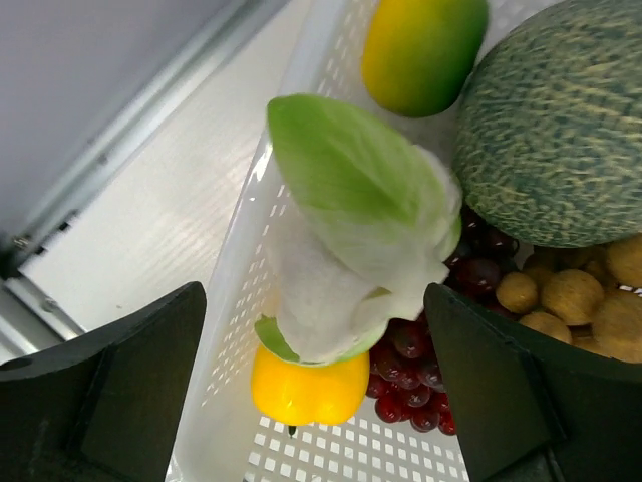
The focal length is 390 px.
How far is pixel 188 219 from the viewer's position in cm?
29.5

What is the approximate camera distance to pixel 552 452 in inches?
2.76

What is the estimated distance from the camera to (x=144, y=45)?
0.255 metres

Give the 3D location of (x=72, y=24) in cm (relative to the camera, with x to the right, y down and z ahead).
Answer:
(-13.2, -11.6, 20.4)

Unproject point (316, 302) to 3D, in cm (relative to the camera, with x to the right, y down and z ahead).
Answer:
(-0.3, 2.7, 18.2)

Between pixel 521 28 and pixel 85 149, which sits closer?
pixel 521 28

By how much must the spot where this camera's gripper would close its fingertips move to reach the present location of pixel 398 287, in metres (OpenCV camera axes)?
(0.035, 0.000, 0.023)

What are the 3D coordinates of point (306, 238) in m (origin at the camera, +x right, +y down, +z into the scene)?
(-0.007, -0.003, 0.179)

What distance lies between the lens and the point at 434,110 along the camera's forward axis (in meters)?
0.213

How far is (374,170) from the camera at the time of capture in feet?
0.503

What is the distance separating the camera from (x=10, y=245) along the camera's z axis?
311mm

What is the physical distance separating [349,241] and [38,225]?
0.278 m

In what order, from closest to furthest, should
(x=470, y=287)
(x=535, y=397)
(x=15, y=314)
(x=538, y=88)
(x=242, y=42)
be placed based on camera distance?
(x=535, y=397) < (x=538, y=88) < (x=470, y=287) < (x=242, y=42) < (x=15, y=314)

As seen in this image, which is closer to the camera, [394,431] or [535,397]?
[535,397]

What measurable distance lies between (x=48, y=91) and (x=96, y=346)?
216mm

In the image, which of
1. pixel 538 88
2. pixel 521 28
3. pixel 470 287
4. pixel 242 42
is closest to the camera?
pixel 538 88

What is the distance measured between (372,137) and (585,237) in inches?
4.41

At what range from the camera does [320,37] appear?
165 mm

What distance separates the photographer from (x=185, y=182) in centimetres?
29.1

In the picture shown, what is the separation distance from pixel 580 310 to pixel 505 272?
0.044 meters

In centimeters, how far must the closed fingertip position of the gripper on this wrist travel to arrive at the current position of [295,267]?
3.8

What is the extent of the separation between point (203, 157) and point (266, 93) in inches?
2.55

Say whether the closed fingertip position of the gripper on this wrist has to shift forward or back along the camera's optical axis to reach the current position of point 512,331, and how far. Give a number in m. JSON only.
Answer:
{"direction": "back", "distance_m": 0.052}

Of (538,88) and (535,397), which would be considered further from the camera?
(538,88)

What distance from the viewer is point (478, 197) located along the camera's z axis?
0.651 feet

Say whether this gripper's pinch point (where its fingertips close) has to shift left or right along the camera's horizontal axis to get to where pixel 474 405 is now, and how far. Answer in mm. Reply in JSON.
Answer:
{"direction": "right", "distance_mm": 42}

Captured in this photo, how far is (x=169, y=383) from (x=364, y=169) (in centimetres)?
10.0
